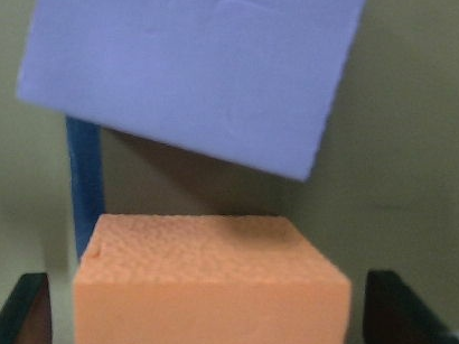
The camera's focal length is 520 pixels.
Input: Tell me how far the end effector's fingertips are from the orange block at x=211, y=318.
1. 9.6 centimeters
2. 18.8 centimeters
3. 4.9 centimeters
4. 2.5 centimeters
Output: 3. 4.9 centimeters
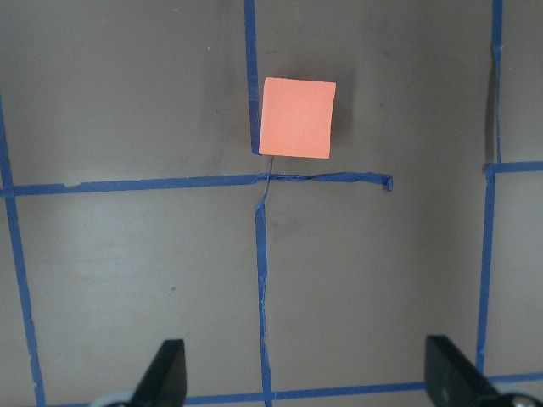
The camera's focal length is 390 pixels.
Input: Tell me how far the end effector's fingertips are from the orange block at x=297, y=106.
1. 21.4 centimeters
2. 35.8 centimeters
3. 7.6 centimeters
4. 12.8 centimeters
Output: 1. 21.4 centimeters
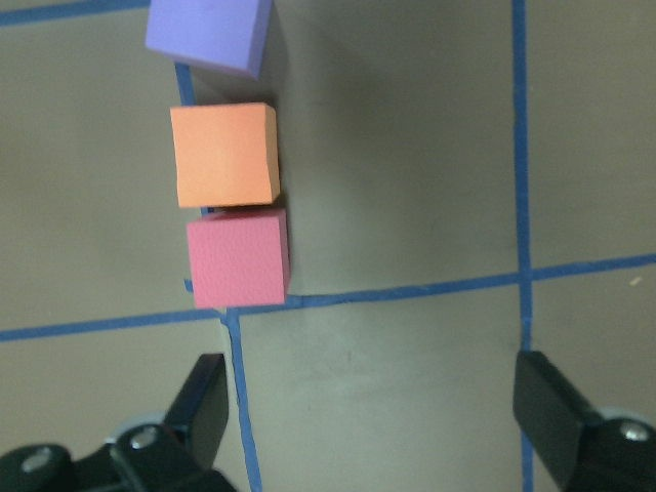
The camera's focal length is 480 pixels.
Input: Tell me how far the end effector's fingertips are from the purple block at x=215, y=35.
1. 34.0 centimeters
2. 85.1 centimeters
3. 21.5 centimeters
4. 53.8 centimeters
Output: 3. 21.5 centimeters
